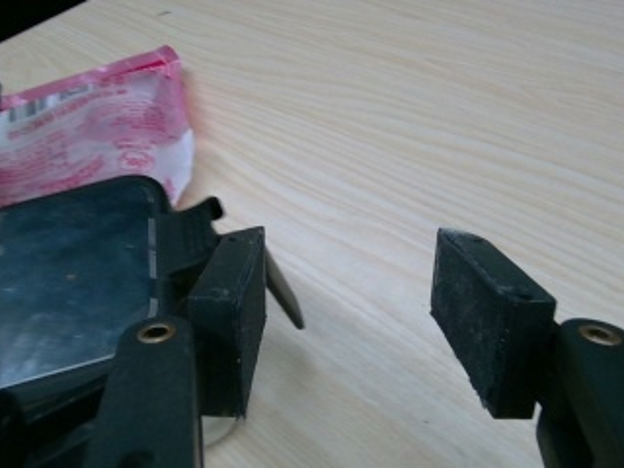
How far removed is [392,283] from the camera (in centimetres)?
21.0

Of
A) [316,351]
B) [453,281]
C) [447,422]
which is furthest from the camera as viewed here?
[316,351]

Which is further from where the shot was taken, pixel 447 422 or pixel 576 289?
pixel 576 289

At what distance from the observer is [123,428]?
5.0cm

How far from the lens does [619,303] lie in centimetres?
19.2

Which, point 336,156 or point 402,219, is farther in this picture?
point 336,156

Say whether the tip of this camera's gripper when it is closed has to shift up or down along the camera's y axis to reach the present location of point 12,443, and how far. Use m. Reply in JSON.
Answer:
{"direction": "down", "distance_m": 0.021}

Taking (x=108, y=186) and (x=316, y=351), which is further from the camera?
(x=316, y=351)

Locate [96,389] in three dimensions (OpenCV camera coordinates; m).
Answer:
(-0.033, 0.024, 0.066)

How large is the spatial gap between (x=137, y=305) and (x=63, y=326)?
0.03m

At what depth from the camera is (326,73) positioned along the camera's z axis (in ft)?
1.08

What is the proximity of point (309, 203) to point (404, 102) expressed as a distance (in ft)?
0.37

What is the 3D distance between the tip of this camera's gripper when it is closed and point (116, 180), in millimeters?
89

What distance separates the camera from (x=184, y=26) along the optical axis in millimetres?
404

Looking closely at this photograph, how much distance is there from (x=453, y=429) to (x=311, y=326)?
74 mm

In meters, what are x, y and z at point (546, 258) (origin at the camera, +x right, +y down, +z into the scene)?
(0.117, 0.012, 0.210)

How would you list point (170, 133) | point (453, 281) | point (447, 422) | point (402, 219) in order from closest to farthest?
point (453, 281) < point (447, 422) < point (402, 219) < point (170, 133)

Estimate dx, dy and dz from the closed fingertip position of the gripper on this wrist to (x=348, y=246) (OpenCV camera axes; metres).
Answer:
(0.010, 0.000, 0.114)

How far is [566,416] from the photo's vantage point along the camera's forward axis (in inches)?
2.58

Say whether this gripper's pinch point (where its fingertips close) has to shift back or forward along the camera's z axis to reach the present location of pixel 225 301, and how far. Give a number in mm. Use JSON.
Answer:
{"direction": "back", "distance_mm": 42}

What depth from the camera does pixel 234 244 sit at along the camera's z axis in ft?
0.30

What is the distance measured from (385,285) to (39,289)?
0.14 m

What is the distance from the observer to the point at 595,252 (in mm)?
209

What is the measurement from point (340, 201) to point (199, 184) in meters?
0.09

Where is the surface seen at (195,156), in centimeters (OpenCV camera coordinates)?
(-7.8, -5.2, 28.4)

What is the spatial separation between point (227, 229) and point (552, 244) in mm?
173

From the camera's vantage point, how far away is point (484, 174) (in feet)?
0.81
